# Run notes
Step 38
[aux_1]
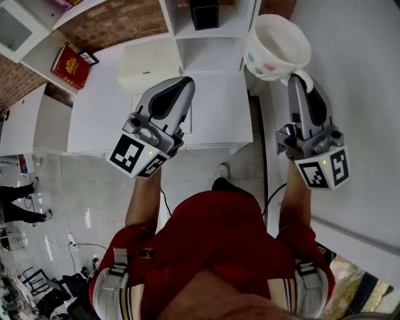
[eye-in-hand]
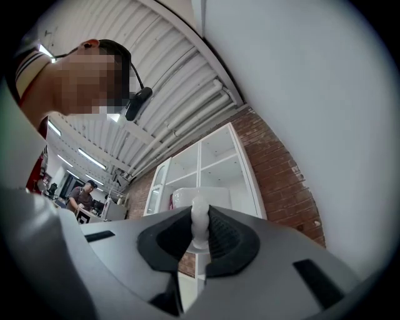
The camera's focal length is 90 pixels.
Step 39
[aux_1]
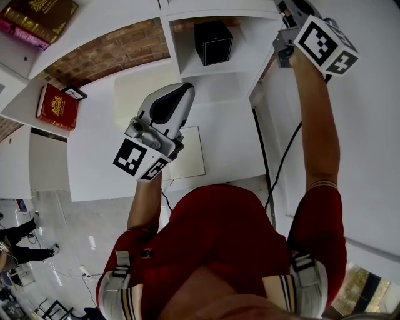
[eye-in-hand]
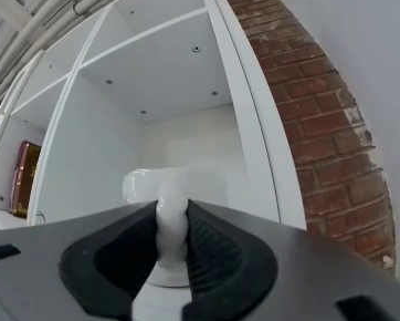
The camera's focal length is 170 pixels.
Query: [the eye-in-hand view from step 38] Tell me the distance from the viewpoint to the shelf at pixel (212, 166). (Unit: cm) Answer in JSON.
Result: {"estimate_cm": 57.7}
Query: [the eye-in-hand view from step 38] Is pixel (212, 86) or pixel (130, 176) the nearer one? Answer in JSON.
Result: {"estimate": "pixel (212, 86)"}
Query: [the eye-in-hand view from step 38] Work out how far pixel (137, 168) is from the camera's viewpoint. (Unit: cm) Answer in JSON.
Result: {"estimate_cm": 240.8}
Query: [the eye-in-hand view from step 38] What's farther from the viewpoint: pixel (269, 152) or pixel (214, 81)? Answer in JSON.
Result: {"estimate": "pixel (214, 81)"}
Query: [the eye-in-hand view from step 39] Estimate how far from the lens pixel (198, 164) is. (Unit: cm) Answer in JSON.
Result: {"estimate_cm": 38.4}
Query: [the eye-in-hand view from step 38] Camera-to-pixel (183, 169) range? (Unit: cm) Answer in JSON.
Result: {"estimate_cm": 111.2}
